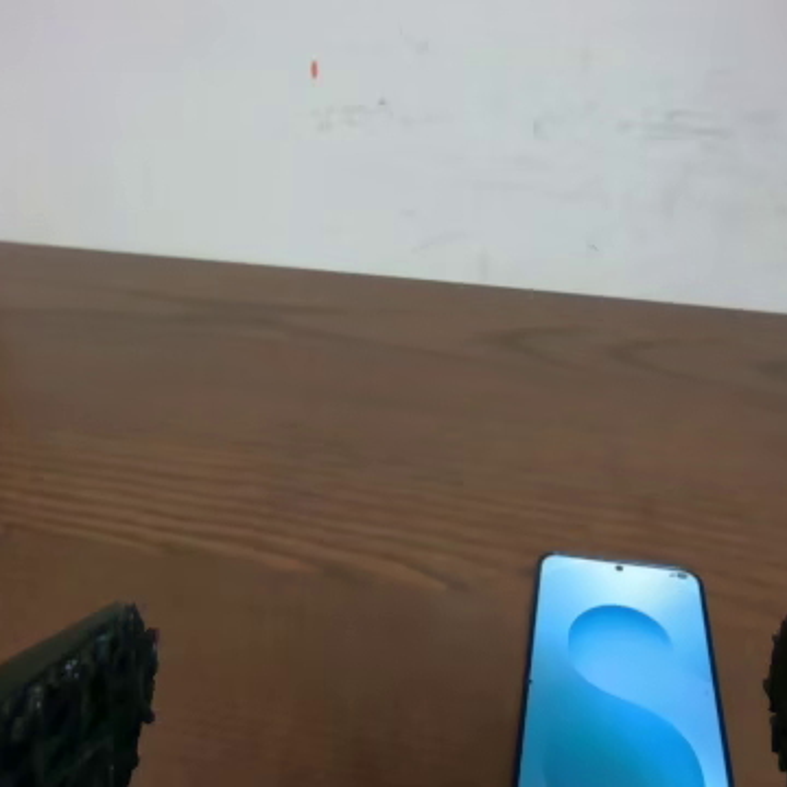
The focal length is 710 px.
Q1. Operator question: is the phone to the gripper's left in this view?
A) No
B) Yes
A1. A

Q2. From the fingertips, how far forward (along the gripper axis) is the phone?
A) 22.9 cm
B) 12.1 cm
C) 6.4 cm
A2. B

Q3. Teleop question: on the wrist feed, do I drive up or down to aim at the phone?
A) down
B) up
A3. A

